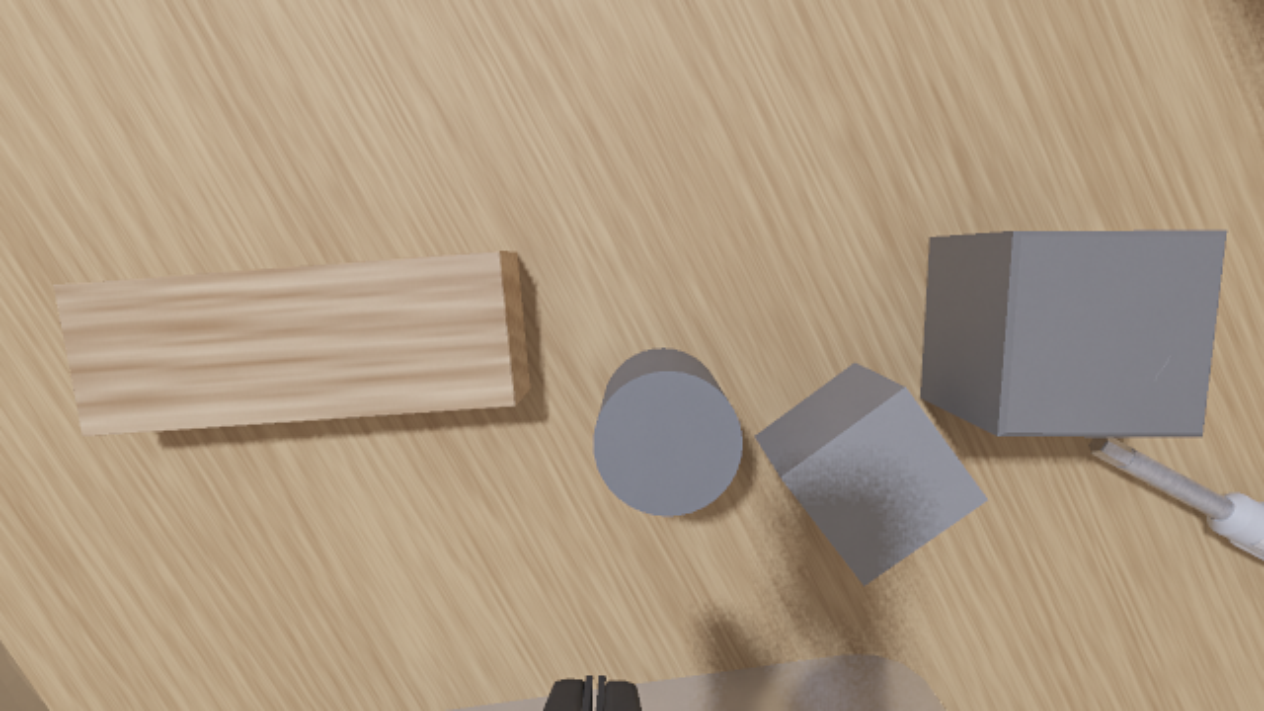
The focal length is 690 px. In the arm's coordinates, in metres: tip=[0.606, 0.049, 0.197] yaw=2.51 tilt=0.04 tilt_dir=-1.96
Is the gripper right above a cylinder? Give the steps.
Cylinder: at (666, 435)
Spot straight below the gripper: (621, 453)
Gap right in the picture ≈ 0.013 m
Gap up in the picture ≈ 0.018 m
Picture right, in the arm's axes = (cos(yaw), sin(yaw)) = (cos(2.51), sin(2.51)) = (-0.807, 0.590)
Picture up, in the arm's axes = (-sin(yaw), cos(yaw)) = (-0.590, -0.807)
Move = gap right × picture right + gap up × picture up = 0.013 × (-0.807, 0.590) + 0.018 × (-0.590, -0.807) = (-0.021, -0.007) m
Goal = tip + move = (0.606, 0.049) + (-0.021, -0.007) = (0.585, 0.042) m
Distance to move = √((-0.021)² + (-0.007)²) = 0.022 m
Lined up (within 0.02 m)? 0.022 ≥ 0.02, so no
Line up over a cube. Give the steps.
Cube: at (1073, 330)
Spot straight below the gripper: (621, 453)
Gap right in the picture ≈ 0.110 m
Gap up in the picture ≈ 0.049 m
Picture right, in the arm's axes = (cos(yaw), sin(yaw)) = (cos(2.51), sin(2.51)) = (-0.807, 0.590)
Picture up, in the arm's axes = (-sin(yaw), cos(yaw)) = (-0.590, -0.807)
Move = gap right × picture right + gap up × picture up = 0.110 × (-0.807, 0.590) + 0.049 × (-0.590, -0.807) = (-0.118, 0.025) m
Goal = tip + move = (0.606, 0.049) + (-0.118, 0.025) = (0.488, 0.074) m
Distance to move = √((-0.118)² + 0.025²) = 0.121 m
Already lined up (within 0.02 m)? 0.121 ≥ 0.02, so no
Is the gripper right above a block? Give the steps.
Block: at (869, 469)
Spot straight below the gripper: (621, 453)
Gap right in the picture ≈ 0.067 m
Gap up in the picture ≈ 0.010 m, after correcting for the viewing angle (in raw pixels, the point is below the landing spot)
Picture right, in the arm's axes = (cos(yaw), sin(yaw)) = (cos(2.51), sin(2.51)) = (-0.807, 0.590)
Picture up, in the arm's axes = (-sin(yaw), cos(yaw)) = (-0.590, -0.807)
Move = gap right × picture right + gap up × picture up = 0.067 × (-0.807, 0.590) + 0.010 × (-0.590, -0.807) = (-0.060, 0.031) m
Goal = tip + move = (0.606, 0.049) + (-0.060, 0.031) = (0.546, 0.080) m
Distance to move = √((-0.060)² + 0.031²) = 0.068 m
Lined up (within 0.02 m)? 0.068 ≥ 0.02, so no
